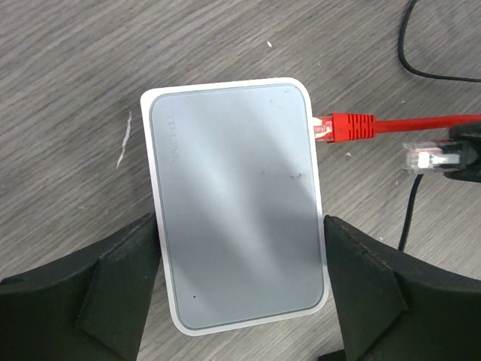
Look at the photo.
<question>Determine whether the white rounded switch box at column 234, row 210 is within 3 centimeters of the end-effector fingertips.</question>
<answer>Yes.</answer>
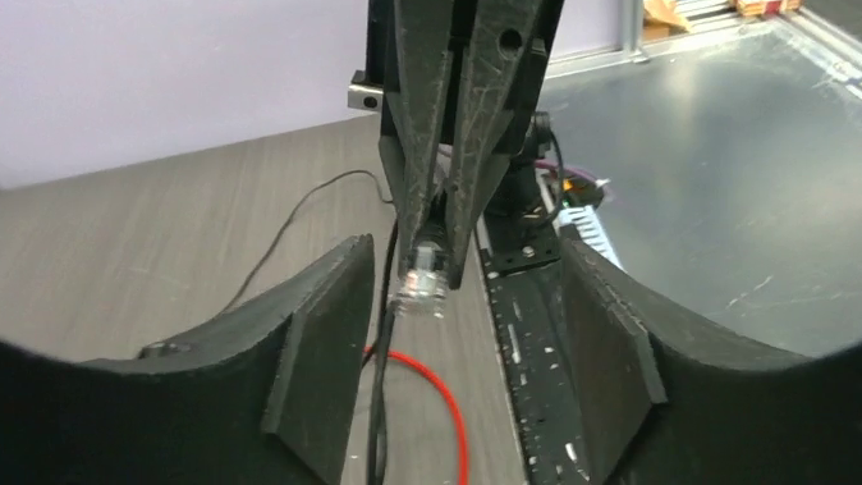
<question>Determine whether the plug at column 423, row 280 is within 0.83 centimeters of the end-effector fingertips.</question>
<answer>No.</answer>
